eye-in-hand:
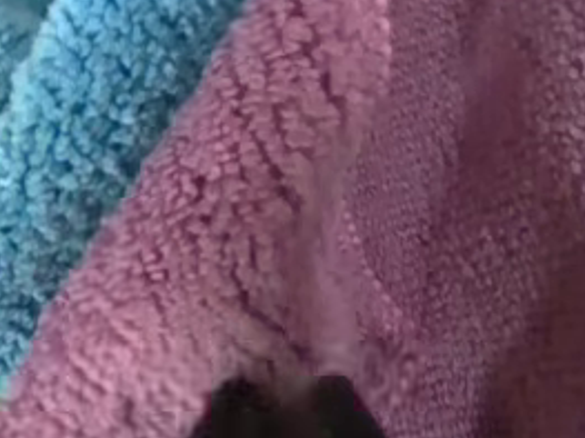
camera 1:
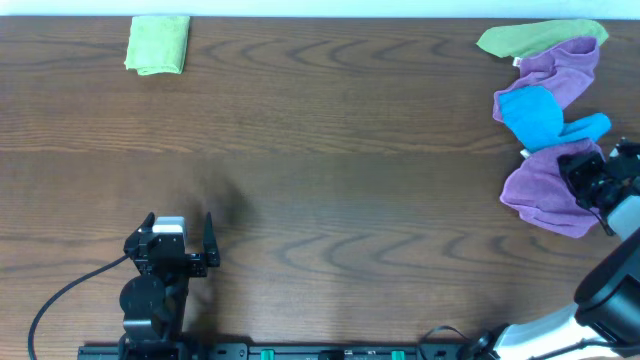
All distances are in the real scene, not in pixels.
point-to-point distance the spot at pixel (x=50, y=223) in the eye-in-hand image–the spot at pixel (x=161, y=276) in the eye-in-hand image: 1.7 cm
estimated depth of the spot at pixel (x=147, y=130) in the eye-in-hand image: 9.3 cm
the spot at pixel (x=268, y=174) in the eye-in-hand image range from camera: 9.2 cm
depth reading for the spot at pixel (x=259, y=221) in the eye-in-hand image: 9.3 cm
